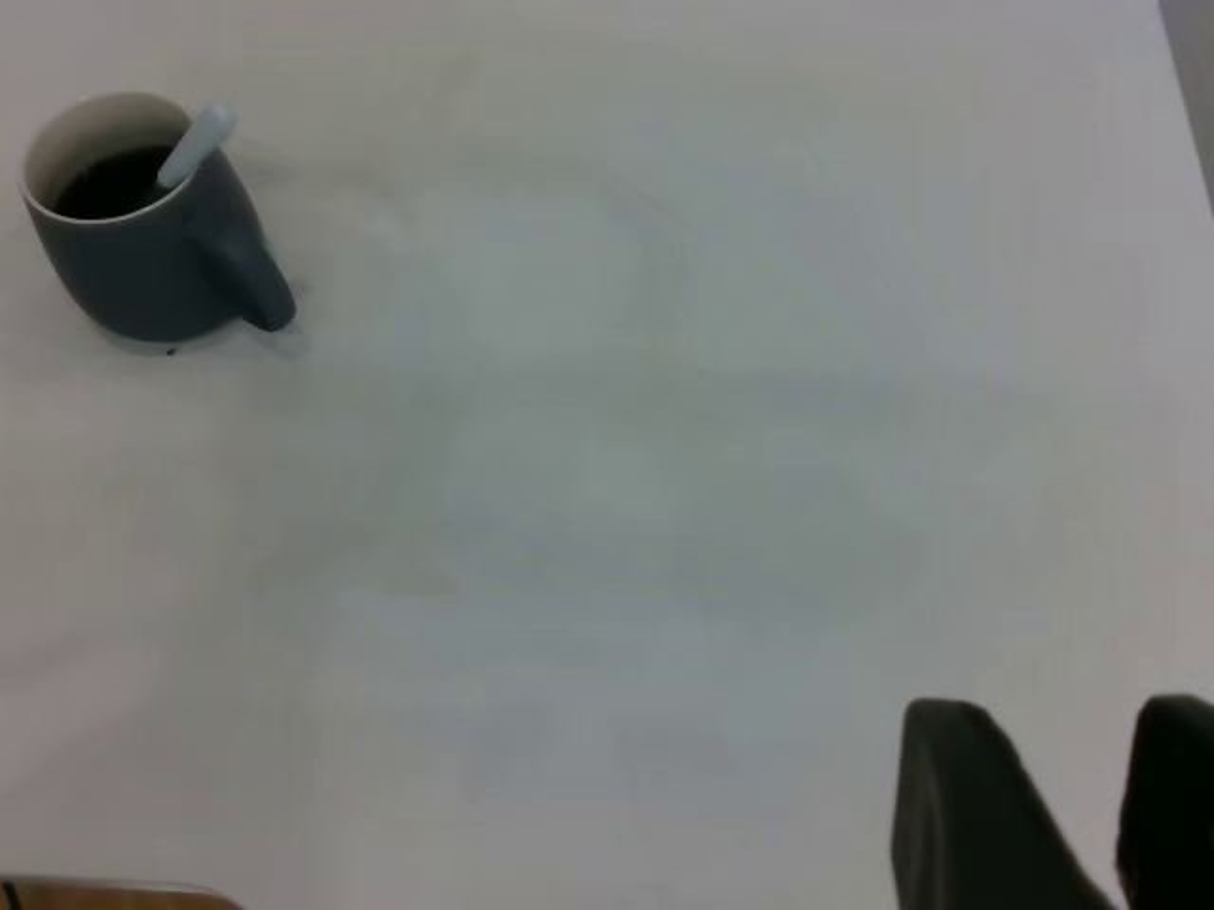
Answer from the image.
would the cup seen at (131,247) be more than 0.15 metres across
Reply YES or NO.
NO.

